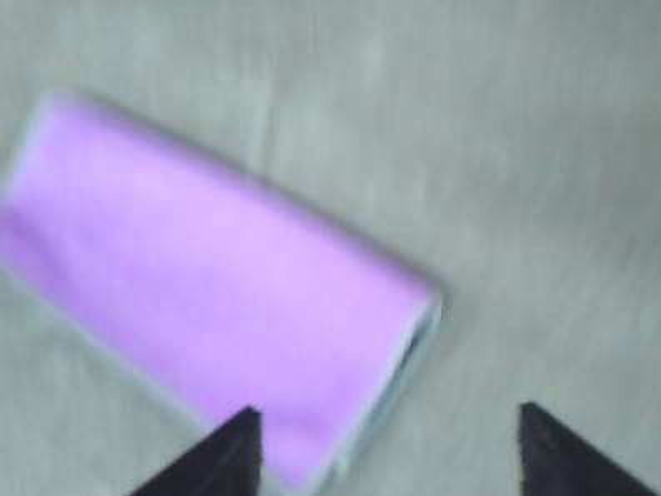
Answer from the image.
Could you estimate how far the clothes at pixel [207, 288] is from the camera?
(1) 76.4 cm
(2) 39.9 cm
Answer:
2
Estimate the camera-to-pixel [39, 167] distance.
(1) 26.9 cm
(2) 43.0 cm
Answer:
2
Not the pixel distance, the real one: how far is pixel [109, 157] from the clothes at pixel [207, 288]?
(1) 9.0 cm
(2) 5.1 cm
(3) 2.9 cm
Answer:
1
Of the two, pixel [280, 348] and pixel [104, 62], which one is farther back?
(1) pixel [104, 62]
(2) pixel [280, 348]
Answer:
1
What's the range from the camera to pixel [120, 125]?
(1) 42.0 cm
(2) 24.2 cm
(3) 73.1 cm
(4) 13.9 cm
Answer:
1
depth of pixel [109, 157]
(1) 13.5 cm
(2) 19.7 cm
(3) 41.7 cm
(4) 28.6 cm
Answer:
3
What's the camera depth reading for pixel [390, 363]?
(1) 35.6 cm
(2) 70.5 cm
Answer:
1
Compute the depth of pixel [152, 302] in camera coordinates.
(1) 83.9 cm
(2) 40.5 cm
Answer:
2
